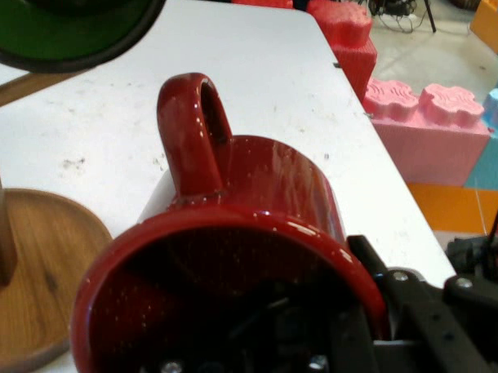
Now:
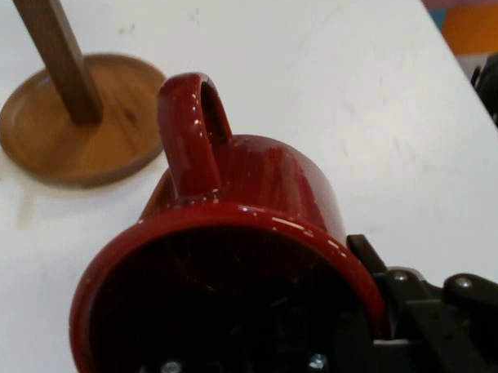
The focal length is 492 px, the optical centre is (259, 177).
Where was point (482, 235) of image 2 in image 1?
out of view
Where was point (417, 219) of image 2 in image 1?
out of view
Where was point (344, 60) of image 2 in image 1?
hidden
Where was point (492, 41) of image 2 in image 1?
[440, 219]
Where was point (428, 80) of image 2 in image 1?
hidden
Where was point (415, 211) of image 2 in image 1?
out of view
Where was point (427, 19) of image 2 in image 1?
[418, 208]
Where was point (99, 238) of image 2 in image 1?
out of view
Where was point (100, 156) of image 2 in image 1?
out of view
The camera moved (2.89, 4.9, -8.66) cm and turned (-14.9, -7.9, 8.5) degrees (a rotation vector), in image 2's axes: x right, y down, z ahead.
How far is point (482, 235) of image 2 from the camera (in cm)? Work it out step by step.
Same point in image 1: out of view, so can't triangulate
Depth by eye ≈ 34.8 cm
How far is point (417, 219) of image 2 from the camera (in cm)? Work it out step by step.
Same point in image 1: out of view, so can't triangulate
Depth by eye ≈ 35.8 cm
